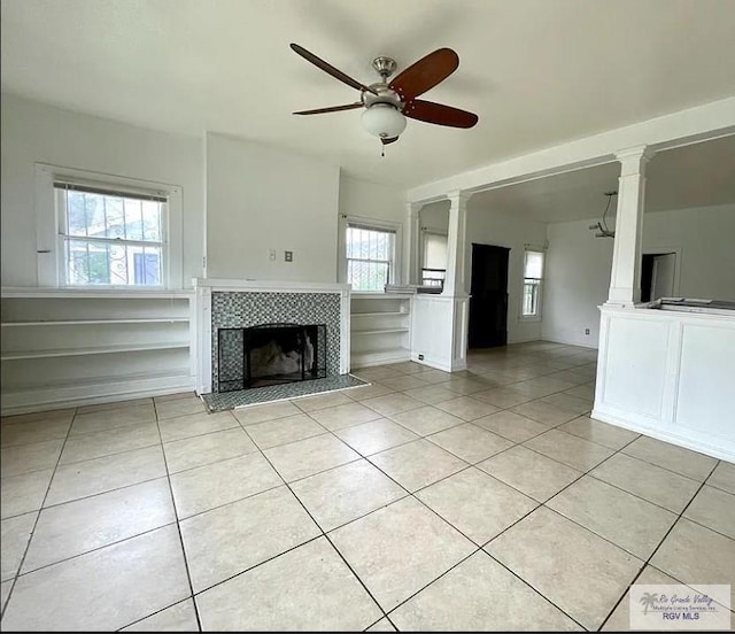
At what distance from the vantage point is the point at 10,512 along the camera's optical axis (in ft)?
2.61

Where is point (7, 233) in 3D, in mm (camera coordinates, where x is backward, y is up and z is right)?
(-728, 163, -706)

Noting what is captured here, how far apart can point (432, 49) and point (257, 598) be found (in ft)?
9.80

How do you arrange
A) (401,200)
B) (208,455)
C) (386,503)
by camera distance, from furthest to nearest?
(401,200), (208,455), (386,503)

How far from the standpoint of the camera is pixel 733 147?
3.57 meters

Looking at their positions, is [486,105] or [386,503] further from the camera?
[486,105]

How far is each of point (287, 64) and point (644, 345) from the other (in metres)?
3.51

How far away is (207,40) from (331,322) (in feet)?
9.45

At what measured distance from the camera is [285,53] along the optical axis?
2385 millimetres

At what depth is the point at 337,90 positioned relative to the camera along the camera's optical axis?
280cm

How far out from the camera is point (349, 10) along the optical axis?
79.2 inches

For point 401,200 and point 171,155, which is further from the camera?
point 401,200

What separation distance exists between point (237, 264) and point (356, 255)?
5.97 ft

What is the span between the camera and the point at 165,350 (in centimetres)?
383

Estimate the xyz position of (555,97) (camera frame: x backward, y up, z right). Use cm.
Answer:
(-278, 165, 141)

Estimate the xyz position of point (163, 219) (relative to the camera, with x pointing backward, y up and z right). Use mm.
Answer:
(-3809, 996, -2093)

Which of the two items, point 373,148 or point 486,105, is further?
point 373,148

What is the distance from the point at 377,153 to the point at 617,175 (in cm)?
287

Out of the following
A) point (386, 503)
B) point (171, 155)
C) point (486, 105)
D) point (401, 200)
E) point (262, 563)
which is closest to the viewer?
point (262, 563)

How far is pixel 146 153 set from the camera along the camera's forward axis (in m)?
3.64

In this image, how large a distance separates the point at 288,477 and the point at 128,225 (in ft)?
9.87

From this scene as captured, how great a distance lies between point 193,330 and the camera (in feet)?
12.0

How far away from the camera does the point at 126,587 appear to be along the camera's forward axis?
1456mm
